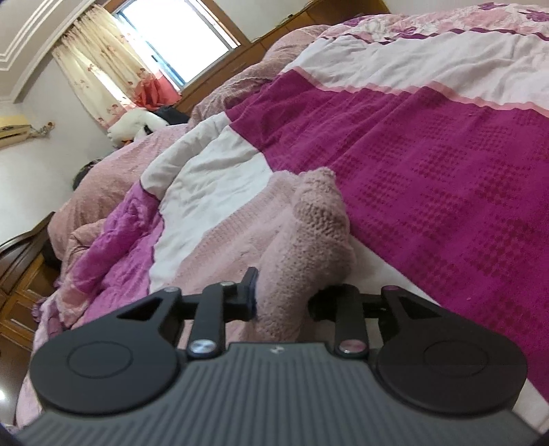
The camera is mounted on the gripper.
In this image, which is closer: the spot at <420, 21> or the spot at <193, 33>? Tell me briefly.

The spot at <420, 21> is closer.

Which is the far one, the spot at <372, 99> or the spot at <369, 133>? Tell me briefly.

The spot at <372, 99> is the farther one.

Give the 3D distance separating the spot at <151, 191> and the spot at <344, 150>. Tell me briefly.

It comes to 20.4 inches.

